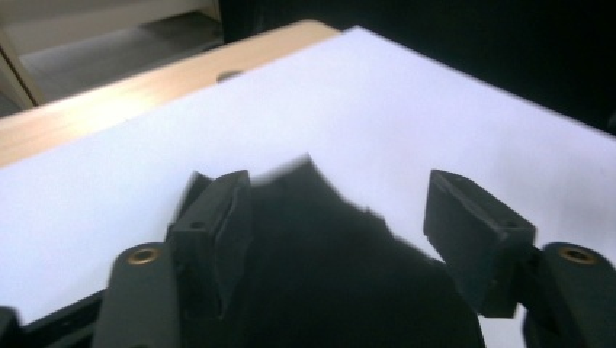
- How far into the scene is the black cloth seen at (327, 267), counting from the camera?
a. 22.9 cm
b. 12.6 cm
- a. 22.9 cm
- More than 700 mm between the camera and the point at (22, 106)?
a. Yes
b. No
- a. Yes
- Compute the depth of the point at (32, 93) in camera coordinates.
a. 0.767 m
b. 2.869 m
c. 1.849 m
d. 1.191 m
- d. 1.191 m
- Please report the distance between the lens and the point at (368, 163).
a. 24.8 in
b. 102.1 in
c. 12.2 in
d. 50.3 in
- c. 12.2 in
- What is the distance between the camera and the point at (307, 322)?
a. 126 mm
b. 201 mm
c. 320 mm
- b. 201 mm
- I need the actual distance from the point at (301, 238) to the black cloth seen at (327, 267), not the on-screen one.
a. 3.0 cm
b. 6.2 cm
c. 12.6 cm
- a. 3.0 cm
